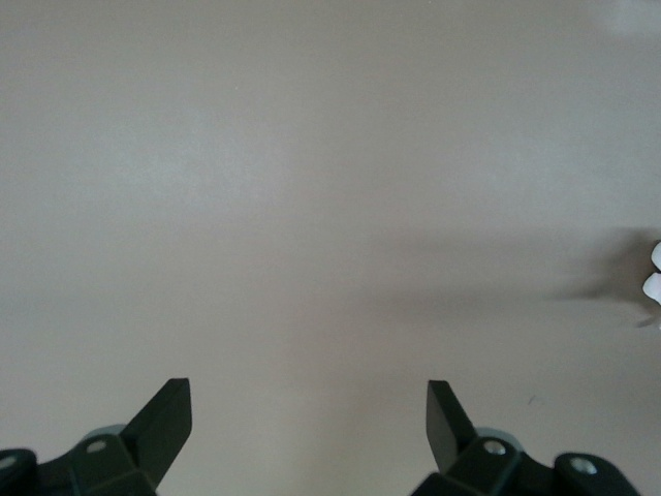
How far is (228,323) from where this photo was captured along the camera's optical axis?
63.2cm

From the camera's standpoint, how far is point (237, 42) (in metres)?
0.57

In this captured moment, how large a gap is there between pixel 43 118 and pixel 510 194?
2.322 ft

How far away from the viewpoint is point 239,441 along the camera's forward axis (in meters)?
0.66

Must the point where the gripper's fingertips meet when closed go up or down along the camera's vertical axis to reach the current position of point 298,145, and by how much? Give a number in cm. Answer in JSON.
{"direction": "up", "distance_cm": 22.2}

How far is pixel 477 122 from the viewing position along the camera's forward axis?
1.956 ft

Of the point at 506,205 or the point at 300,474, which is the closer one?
the point at 506,205

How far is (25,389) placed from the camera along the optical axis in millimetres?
641

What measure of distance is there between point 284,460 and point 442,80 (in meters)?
0.65

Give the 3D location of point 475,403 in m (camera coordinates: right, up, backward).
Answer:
(0.234, -0.249, -0.657)

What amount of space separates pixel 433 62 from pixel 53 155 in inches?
22.83

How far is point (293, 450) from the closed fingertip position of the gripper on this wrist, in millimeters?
569

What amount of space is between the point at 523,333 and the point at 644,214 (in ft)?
0.86

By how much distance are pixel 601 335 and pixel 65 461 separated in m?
0.74

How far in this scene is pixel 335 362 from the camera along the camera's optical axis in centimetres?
64.4

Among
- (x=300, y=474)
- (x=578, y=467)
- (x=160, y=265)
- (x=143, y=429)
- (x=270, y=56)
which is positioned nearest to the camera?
(x=578, y=467)

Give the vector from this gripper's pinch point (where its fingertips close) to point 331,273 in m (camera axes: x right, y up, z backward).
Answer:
(0.006, 0.030, -0.460)

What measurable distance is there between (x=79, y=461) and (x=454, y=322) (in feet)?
1.97

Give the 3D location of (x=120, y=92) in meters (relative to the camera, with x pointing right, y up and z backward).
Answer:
(-0.313, 0.234, -0.581)

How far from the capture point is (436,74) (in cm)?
58.5

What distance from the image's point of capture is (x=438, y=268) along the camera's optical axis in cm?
62.6

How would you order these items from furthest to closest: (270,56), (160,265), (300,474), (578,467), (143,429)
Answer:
(300,474) → (160,265) → (270,56) → (143,429) → (578,467)

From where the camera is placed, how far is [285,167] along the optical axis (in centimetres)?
60.1

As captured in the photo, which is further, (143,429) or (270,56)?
(270,56)

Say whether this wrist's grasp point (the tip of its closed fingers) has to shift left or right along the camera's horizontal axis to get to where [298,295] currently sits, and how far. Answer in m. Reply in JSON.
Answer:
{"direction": "left", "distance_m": 0.044}

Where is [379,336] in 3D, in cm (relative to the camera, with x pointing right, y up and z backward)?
(7.3, -13.4, -63.9)

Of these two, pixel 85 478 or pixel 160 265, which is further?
pixel 160 265
